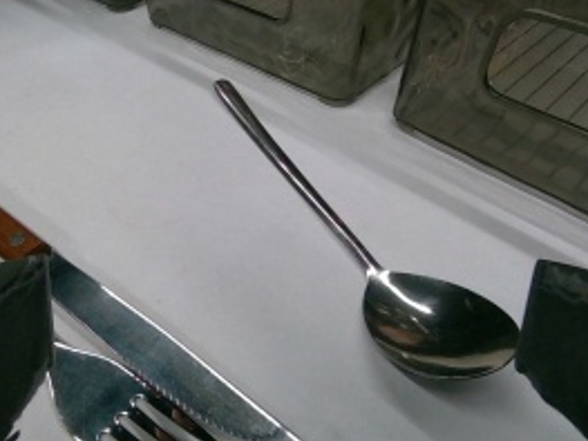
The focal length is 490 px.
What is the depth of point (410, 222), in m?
0.181
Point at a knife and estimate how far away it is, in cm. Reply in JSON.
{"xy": [157, 357], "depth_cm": 14.8}
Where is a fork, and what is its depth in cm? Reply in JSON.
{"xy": [110, 408], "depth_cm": 13.7}
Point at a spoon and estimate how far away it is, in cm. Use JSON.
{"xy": [443, 332], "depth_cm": 13.9}
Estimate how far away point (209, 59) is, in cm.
26.8
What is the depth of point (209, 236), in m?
0.181
